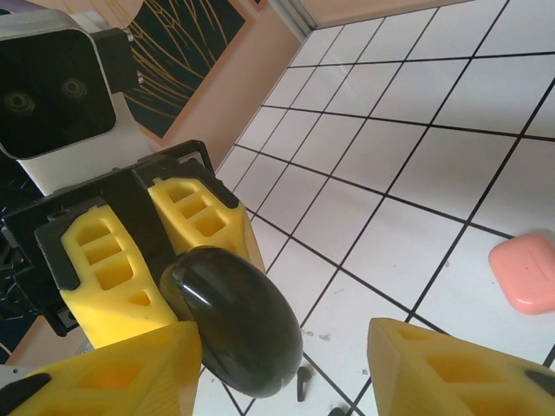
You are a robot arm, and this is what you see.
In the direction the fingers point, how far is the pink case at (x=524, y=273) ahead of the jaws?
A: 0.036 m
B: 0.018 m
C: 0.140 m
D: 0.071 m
C: 0.140 m

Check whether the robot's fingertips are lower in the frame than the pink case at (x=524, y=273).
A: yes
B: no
A: yes

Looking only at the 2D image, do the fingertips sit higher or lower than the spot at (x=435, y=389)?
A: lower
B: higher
B: higher

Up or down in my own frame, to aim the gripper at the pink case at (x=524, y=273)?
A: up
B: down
B: down

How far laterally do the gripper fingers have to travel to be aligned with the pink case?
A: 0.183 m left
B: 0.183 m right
B: 0.183 m right

